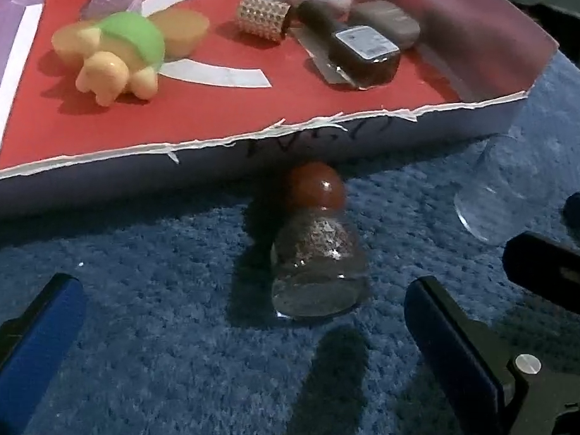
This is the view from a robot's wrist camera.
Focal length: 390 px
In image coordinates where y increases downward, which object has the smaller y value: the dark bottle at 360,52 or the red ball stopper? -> the dark bottle
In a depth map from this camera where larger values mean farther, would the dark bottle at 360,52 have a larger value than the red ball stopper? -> yes
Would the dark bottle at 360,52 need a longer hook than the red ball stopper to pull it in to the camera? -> yes
